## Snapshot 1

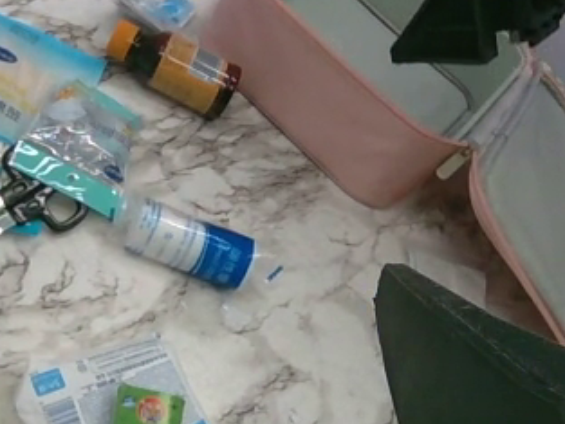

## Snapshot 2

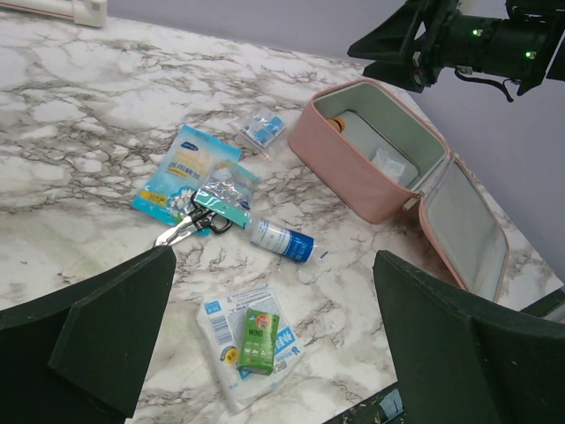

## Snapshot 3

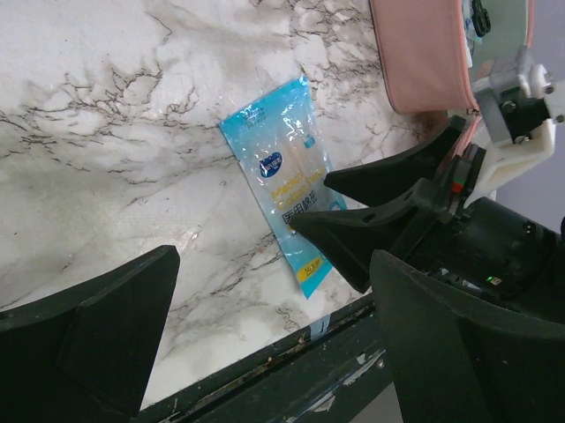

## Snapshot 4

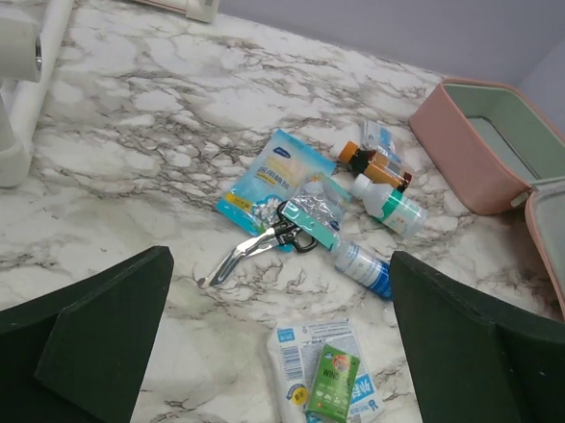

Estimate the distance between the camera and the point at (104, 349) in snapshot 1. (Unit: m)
0.380 meters.
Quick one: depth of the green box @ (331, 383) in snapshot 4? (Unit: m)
0.316 meters.
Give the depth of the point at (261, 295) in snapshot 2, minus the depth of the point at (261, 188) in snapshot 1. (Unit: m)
-0.139 meters.
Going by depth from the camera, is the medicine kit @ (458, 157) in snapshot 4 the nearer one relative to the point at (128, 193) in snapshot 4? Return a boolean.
False
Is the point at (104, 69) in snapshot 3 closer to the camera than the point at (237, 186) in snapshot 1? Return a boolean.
True
